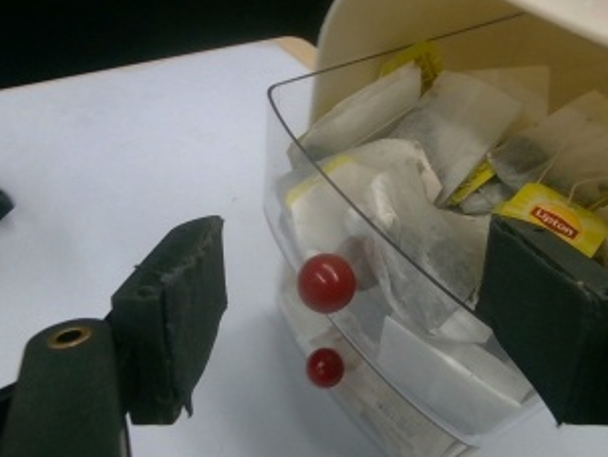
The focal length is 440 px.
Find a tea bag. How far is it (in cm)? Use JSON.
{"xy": [464, 113], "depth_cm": 18.0}
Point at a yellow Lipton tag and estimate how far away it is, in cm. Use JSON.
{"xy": [421, 55], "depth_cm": 18.2}
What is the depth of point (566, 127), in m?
0.171
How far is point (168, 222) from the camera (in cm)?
31.1
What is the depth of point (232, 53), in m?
0.493
